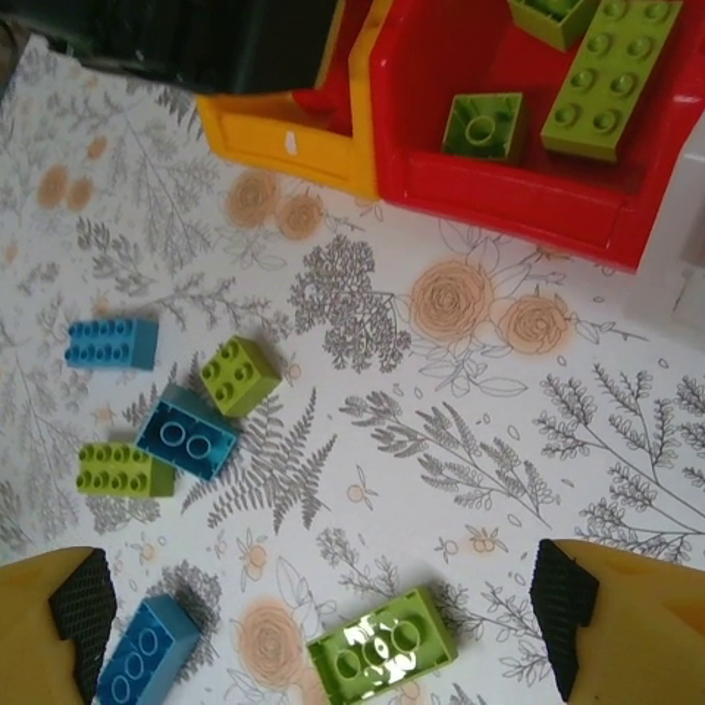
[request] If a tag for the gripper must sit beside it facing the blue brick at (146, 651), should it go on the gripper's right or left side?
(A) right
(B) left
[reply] B
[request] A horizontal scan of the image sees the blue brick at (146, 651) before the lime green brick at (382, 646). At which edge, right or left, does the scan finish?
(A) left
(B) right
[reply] B
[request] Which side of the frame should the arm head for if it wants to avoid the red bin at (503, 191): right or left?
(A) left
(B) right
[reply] A
